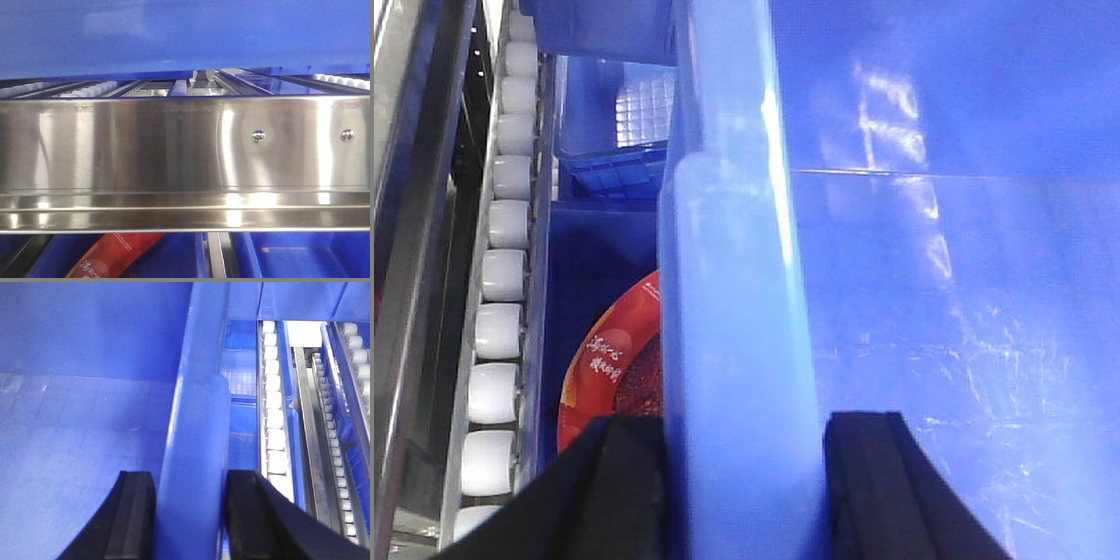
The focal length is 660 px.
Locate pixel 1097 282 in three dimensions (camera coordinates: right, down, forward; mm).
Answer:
(176, 1, 336)

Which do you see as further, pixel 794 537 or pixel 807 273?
pixel 807 273

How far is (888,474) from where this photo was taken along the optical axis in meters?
0.087

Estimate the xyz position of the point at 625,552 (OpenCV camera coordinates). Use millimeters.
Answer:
(-14, 31, 75)

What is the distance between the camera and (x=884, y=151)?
1.083 ft

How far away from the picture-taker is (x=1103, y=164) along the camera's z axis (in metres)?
0.344

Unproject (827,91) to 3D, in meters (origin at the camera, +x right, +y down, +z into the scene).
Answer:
(0.035, -0.082, 0.284)

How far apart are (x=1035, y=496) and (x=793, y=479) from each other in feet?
0.805

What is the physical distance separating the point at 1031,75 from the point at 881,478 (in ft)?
0.822

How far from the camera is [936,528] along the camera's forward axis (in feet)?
0.257

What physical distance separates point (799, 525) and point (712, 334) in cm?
2.8

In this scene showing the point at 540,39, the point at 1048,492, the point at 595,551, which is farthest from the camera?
the point at 540,39

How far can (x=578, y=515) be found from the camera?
8.2 cm

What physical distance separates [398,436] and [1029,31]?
0.347m

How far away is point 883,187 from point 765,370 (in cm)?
26.0

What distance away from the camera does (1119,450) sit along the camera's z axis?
11.96 inches

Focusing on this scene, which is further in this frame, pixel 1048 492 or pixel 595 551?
pixel 1048 492

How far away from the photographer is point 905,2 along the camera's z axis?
9.38 inches

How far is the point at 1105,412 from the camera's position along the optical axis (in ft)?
1.016

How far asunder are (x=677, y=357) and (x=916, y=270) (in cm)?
24.6

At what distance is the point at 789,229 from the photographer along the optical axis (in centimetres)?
10.3

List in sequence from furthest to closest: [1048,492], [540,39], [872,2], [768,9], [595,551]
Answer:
[540,39], [1048,492], [872,2], [768,9], [595,551]

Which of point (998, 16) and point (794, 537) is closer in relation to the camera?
point (794, 537)
